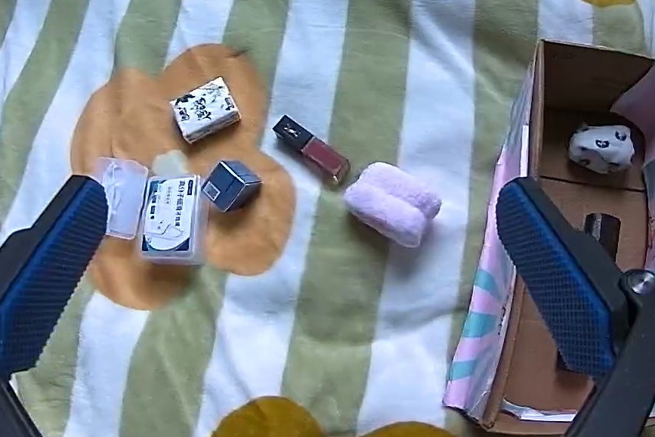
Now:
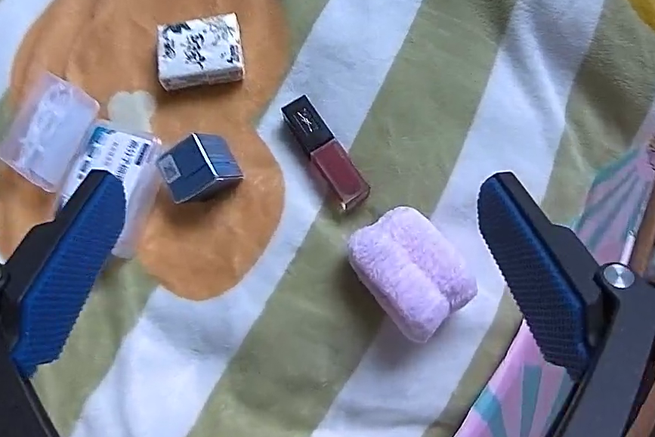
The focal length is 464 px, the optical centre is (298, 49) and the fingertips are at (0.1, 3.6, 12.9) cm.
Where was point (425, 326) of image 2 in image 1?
[412, 232]
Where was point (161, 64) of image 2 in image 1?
[181, 126]
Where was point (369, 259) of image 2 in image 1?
[359, 202]
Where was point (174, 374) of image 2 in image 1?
[260, 334]
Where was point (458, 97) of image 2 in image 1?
[390, 82]
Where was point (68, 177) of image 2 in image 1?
[141, 224]
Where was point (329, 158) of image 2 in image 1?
[315, 150]
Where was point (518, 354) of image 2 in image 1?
[493, 238]
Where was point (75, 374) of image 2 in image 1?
[191, 359]
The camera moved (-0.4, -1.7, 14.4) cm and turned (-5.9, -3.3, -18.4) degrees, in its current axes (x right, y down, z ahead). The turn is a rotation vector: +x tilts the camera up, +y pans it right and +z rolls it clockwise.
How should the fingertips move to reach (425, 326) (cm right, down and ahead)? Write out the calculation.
Match in image 1: (412, 232)
Lens distortion: too large to triangulate
Estimated depth ≈ 22.1 cm
Right of the camera ≈ 7.2 cm
Down from the camera ≈ 15.7 cm
Offset = (right, down, depth) − fingertips = (7.2, 15.7, 22.1) − (0.1, 3.6, 12.9) = (7.1, 12.1, 9.2) cm
Between the fingers? no
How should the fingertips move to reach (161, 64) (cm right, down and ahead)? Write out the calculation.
Match in image 1: (181, 126)
Lens distortion: small
Corrected for the turn = (181, 126) rotated by (5.9, 3.3, 18.4) degrees = (199, 42)
Shift in x = 199 − 161 = 38 px
Pixels from centre = 199 − 298 = -99 px
Depth = (focal length × move right − pixels from centre × move ahead) / shift = (464 × (-0.4) − (-99) × 14.4) / 38 = (-185.6 − (-1425.6)) / 38 = 1240 / 38 = 32.6 cm
Right of the camera ≈ -9.9 cm
Down from the camera ≈ 1.1 cm
Offset = (right, down, depth) − fingertips = (-9.9, 1.1, 32.6) − (0.1, 3.6, 12.9) = (-10.0, -2.5, 19.7) cm
Between the fingers? no
